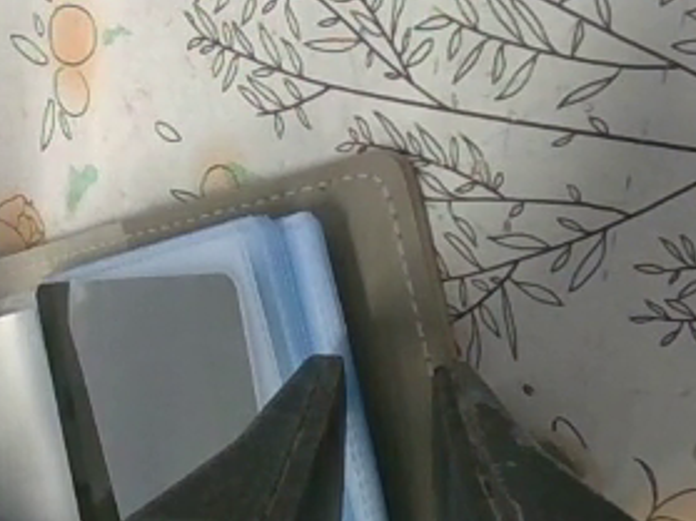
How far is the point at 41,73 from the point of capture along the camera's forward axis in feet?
0.66

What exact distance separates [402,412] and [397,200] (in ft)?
0.10

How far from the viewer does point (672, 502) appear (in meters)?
0.14

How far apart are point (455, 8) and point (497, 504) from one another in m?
0.07

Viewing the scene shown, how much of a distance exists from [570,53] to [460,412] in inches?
1.88

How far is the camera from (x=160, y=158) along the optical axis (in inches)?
7.23

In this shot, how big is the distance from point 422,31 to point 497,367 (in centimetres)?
4.7

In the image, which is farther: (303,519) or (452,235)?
(452,235)

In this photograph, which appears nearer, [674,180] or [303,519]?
[303,519]

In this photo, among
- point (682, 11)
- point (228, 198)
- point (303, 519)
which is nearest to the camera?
point (303, 519)

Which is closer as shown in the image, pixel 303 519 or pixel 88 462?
pixel 303 519

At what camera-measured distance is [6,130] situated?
209mm

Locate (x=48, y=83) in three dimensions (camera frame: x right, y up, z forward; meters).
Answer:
(-0.054, 0.032, 0.199)

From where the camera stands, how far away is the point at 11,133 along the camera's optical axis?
8.18 inches

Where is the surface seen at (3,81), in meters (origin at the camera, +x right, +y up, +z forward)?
(-0.065, 0.034, 0.206)

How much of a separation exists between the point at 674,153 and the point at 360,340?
0.176 ft

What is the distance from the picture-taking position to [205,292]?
0.16 meters

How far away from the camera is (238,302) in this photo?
16.0 centimetres

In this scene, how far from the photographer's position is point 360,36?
0.15 meters

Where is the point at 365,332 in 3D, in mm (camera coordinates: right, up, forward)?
(3, -11, 157)

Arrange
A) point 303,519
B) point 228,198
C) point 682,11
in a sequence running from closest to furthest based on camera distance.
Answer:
1. point 303,519
2. point 682,11
3. point 228,198

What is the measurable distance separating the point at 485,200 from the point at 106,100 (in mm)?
78

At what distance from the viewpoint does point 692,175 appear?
0.13 metres
